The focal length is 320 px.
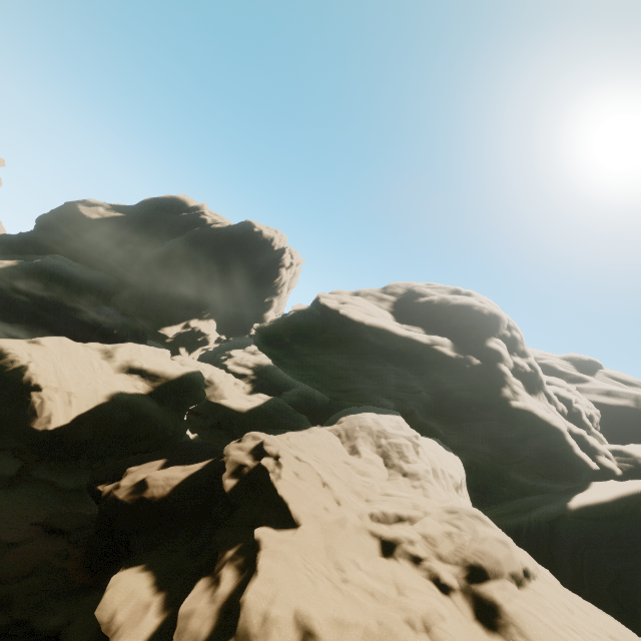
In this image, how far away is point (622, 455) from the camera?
33.4 m

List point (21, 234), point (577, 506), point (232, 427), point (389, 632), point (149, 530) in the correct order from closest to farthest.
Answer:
point (389, 632) < point (149, 530) < point (577, 506) < point (232, 427) < point (21, 234)

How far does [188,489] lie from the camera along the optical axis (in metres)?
11.4

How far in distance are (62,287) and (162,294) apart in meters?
11.8

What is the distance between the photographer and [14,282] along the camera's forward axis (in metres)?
38.2

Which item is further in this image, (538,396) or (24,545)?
(538,396)

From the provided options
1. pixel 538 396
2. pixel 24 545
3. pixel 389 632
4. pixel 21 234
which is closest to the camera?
pixel 389 632

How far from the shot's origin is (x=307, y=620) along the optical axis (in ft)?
21.8

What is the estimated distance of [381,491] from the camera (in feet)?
39.6

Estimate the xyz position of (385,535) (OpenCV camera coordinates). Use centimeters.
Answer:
(197, 656, 979)

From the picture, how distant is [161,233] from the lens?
60219 millimetres

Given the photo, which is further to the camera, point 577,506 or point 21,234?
point 21,234

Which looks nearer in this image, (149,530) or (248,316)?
(149,530)

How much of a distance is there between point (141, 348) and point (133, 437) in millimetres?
9937

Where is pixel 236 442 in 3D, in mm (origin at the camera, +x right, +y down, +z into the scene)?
(-3423, 4980, 13117)

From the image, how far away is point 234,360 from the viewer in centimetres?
5206

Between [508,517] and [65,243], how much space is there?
230ft

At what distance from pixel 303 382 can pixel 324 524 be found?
73.7ft

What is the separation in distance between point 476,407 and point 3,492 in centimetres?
3152

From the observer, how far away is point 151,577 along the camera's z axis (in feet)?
27.8

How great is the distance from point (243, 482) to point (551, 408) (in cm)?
3491

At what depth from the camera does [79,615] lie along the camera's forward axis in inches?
348

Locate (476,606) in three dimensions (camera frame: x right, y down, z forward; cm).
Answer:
(406, 746, 836)
